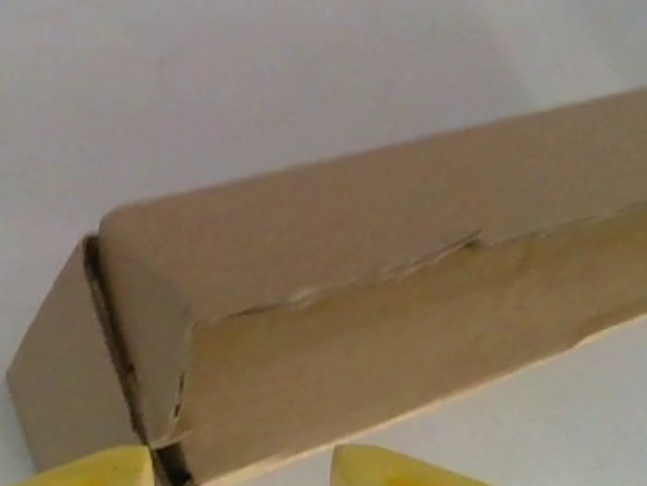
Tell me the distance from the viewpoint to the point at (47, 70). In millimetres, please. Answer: Roughly 326 millimetres from the viewpoint.
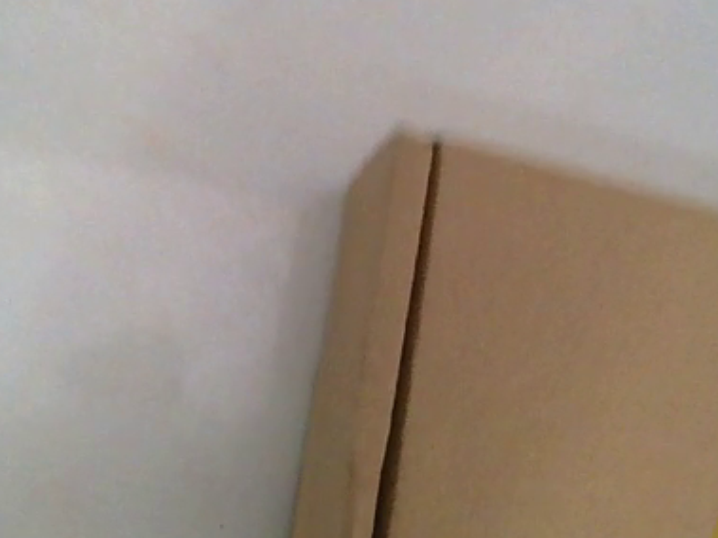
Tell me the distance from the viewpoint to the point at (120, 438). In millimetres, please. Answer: Roughly 188 millimetres from the viewpoint.
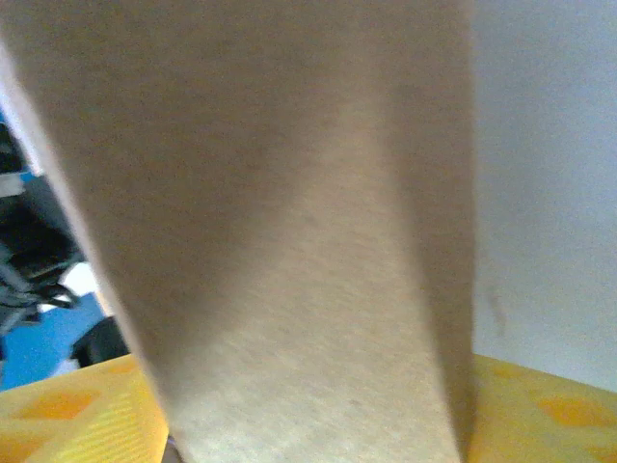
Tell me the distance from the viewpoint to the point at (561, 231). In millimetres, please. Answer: Roughly 85 millimetres from the viewpoint.
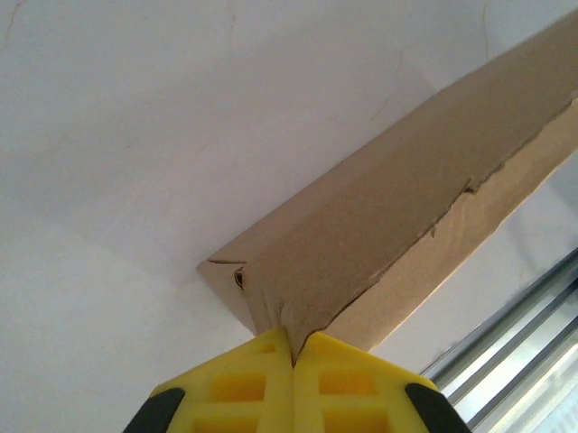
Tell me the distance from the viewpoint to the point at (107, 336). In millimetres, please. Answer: Roughly 250 millimetres from the viewpoint.
